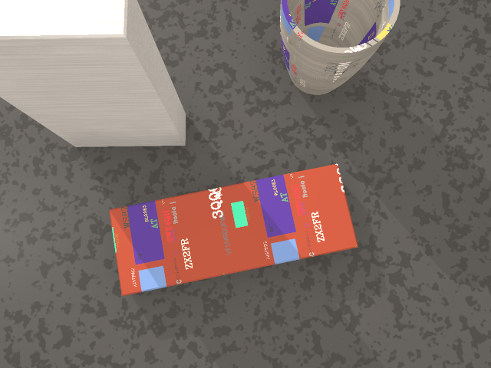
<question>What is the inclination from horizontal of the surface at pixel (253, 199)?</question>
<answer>0°.</answer>
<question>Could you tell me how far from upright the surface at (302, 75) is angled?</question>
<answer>8°.</answer>
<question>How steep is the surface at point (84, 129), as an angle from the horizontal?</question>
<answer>90°.</answer>
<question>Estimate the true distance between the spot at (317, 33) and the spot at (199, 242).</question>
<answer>15.6 cm.</answer>
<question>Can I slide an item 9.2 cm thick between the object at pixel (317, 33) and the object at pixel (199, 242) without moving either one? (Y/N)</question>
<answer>N.</answer>
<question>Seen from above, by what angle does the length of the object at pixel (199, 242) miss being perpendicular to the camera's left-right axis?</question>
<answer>81°.</answer>
